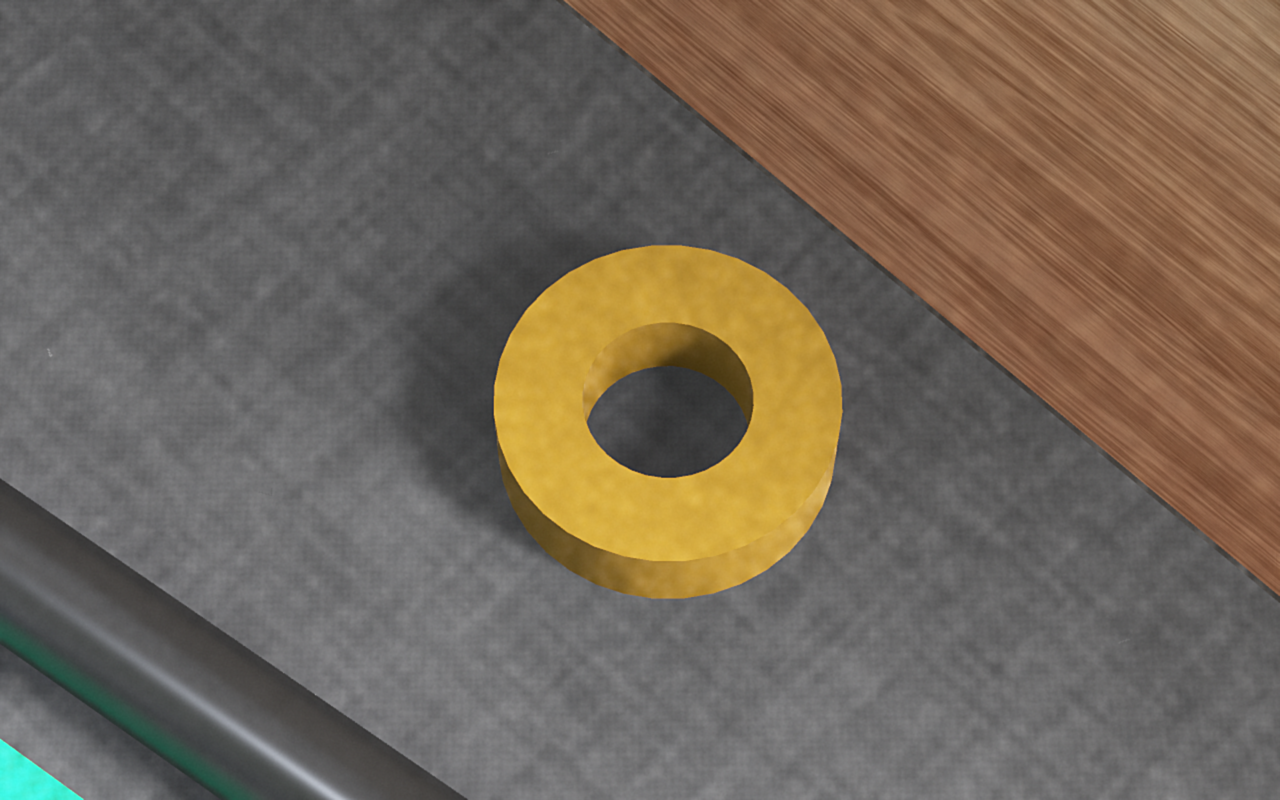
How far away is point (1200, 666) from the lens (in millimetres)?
526

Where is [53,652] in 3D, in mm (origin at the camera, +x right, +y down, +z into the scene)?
(-104, 45, 504)

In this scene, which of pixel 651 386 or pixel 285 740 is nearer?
pixel 285 740

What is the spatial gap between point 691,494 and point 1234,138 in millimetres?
148

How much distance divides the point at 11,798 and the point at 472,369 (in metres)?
0.119

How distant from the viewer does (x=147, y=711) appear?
0.499 m

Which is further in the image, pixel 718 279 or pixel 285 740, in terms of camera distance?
pixel 718 279

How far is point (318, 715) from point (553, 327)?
88mm

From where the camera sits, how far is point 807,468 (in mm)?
522

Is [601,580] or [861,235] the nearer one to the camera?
[601,580]

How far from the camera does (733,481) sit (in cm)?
52.1

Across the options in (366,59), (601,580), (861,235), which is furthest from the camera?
(861,235)

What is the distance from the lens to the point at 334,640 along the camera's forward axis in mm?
528

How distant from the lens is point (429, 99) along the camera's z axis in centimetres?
57.7

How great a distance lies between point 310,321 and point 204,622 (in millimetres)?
74

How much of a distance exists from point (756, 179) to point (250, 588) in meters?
0.131

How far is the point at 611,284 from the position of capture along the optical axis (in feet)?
1.766

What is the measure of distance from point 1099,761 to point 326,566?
0.148 meters

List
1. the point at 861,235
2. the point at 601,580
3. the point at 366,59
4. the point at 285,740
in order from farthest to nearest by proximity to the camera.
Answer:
the point at 861,235
the point at 366,59
the point at 601,580
the point at 285,740

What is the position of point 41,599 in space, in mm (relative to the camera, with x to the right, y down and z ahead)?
(-106, 35, 504)

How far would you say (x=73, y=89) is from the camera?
0.578 metres

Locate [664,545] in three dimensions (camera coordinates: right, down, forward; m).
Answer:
(0.004, 0.026, 0.516)

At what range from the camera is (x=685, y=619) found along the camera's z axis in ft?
1.739
